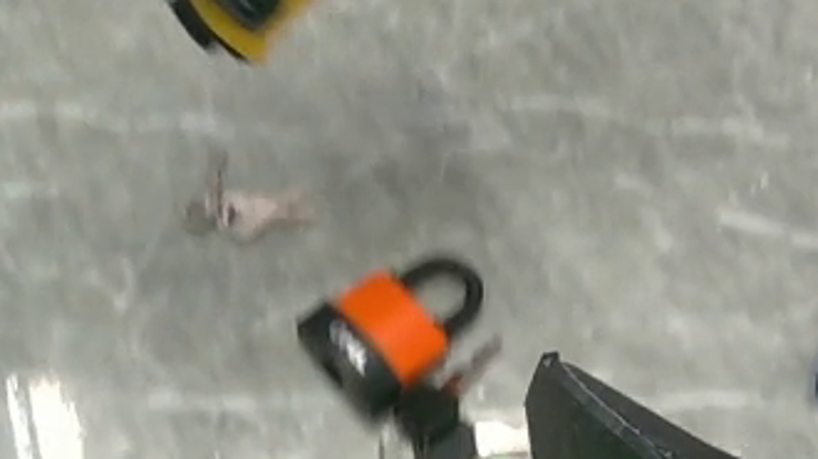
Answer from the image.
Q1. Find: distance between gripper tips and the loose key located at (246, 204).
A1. roughly 11.1 inches

